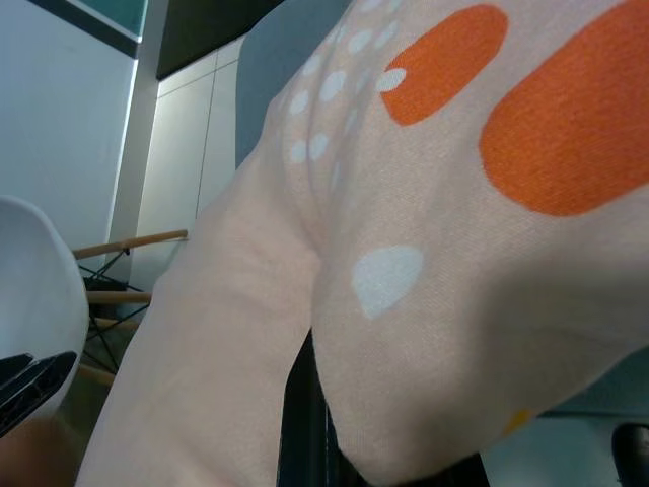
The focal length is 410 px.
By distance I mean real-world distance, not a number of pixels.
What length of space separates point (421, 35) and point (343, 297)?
52mm

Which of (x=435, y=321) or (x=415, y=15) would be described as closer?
(x=435, y=321)

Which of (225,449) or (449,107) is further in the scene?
(225,449)

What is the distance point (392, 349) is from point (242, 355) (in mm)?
67

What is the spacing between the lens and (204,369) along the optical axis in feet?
0.398

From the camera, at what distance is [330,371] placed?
2.56 inches

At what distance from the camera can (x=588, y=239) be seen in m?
0.061

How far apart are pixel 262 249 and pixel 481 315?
8.9 centimetres

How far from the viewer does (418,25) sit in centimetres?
8.0

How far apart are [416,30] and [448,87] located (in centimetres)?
2.2

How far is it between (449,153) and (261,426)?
0.075m

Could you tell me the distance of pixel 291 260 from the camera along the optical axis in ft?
0.414

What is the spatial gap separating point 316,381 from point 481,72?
0.056 meters

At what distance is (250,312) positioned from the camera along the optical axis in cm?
12.4

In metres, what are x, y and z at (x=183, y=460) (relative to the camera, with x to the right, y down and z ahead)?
(-0.037, 0.057, 0.106)

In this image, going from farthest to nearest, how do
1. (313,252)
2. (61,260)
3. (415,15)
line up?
(61,260), (313,252), (415,15)

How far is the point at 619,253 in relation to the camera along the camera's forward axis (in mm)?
63

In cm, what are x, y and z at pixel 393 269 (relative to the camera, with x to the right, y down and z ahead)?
(1.0, 0.5, 6.2)

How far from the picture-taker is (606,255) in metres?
0.063

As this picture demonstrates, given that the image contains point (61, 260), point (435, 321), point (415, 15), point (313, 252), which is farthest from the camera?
point (61, 260)

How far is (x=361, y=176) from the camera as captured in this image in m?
0.075

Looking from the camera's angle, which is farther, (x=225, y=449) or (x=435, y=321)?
(x=225, y=449)

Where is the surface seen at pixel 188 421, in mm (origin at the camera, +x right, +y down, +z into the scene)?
(-38, 50, 112)
